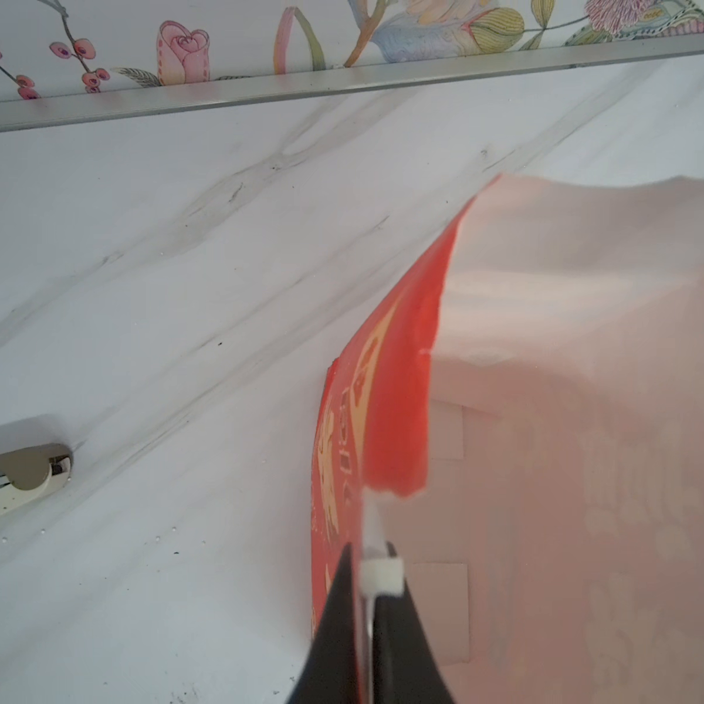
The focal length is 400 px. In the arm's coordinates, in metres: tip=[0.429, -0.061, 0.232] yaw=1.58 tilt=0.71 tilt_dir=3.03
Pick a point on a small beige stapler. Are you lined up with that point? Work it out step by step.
Small beige stapler: pixel (32, 467)
Going straight down, the gripper lands at: (339, 481)
Gap right in the picture: about -0.207 m
Gap up in the picture: about 0.012 m
Picture right, in the arm's axes = (cos(yaw), sin(yaw)) = (cos(1.58), sin(1.58)) = (-0.009, 1.000)
Picture up, in the arm's axes = (-sin(yaw), cos(yaw)) = (-1.000, -0.009)
Move = gap right * picture right + gap up * picture up = -0.207 * (-0.009, 1.000) + 0.012 * (-1.000, -0.009) = (-0.010, -0.207) m
New position = tip + move = (0.429, -0.061) + (-0.010, -0.207) = (0.419, -0.268) m
Length of the move = sqrt((-0.010)^2 + (-0.207)^2) = 0.207 m
Lined up (within 0.02 m)? 0.207 >= 0.02, so no
